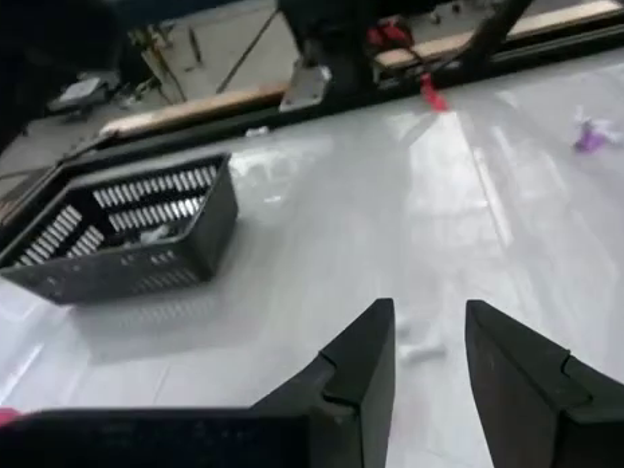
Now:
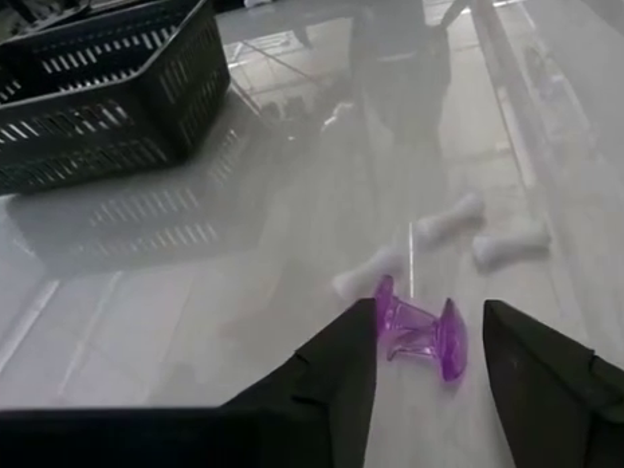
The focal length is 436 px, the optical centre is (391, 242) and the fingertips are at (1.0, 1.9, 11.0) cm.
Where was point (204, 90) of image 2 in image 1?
[223, 225]
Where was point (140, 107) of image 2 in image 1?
[183, 251]
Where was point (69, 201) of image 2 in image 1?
[119, 309]
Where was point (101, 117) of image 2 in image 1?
[155, 258]
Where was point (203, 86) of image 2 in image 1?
[222, 221]
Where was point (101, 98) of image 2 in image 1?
[158, 248]
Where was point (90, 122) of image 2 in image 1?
[146, 262]
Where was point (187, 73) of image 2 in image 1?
[212, 217]
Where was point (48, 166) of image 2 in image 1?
[108, 288]
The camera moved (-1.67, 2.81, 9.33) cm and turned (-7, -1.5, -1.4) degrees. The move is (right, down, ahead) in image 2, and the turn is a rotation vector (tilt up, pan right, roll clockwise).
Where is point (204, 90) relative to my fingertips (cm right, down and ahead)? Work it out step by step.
Match in image 1: (223, 225)
Lens distortion: small
With the camera's turn undone = (223, 225) rotated by (7, 1.5, 1.4) degrees = (235, 168)
Disparity in y = 168 - 90 = 78 px
Pixels from centre = 168 - 242 = -74 px
Depth = (focal length · move down - pixels from centre · move ahead) / disparity = (436 · 2.81 - (-74) · 9.33) / 78 = (1225.16 - (-690.42)) / 78 = 1915.58 / 78 = 24.6 cm
Right of the camera ≈ -10.7 cm
Down from the camera ≈ -8.7 cm
Offset = (right, down, depth) - fingertips = (-10.7, -8.7, 24.6) - (1.0, 1.9, 11.0) = (-11.7, -10.6, 13.6) cm
Would the fingertips close on that exact spot? no
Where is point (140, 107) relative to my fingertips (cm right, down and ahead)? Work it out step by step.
Match in image 1: (183, 251)
Lens distortion: small
With the camera's turn undone = (183, 251) rotated by (7, 1.5, 1.4) degrees = (196, 193)
Disparity in y = 193 - 107 = 86 px
Pixels from centre = 193 - 242 = -49 px
Depth = (focal length · move down - pixels from centre · move ahead) / disparity = (436 · 2.81 - (-49) · 9.33) / 86 = (1225.16 - (-457.17)) / 86 = 1682.33 / 86 = 19.6 cm
Right of the camera ≈ -11.4 cm
Down from the camera ≈ -6.2 cm
Offset = (right, down, depth) - fingertips = (-11.4, -6.2, 19.6) - (1.0, 1.9, 11.0) = (-12.4, -8.1, 8.6) cm
Would the fingertips close on that exact spot? no
